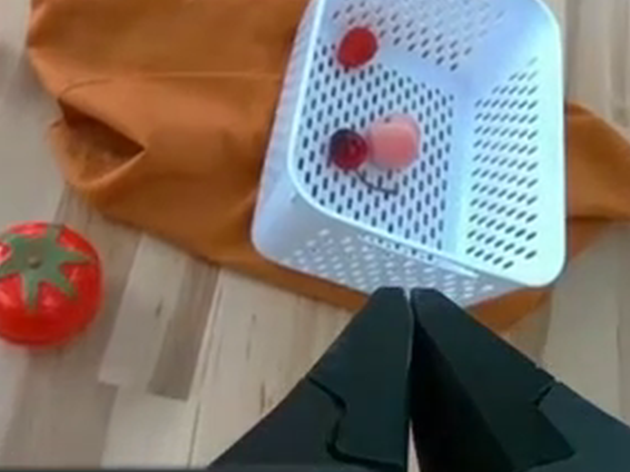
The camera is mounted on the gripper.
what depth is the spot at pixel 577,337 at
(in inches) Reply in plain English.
The spot at pixel 577,337 has a depth from the camera of 18 in.
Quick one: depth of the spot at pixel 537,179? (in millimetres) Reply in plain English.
The distance between the lens and the spot at pixel 537,179 is 391 mm.
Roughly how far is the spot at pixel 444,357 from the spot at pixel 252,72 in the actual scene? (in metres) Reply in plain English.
The distance of the spot at pixel 444,357 from the spot at pixel 252,72 is about 0.37 m.
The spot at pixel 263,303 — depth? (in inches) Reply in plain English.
The spot at pixel 263,303 has a depth from the camera of 16 in.
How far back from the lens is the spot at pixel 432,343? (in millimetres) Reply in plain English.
The distance from the camera to the spot at pixel 432,343 is 86 mm.
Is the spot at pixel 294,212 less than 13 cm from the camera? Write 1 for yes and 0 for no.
0
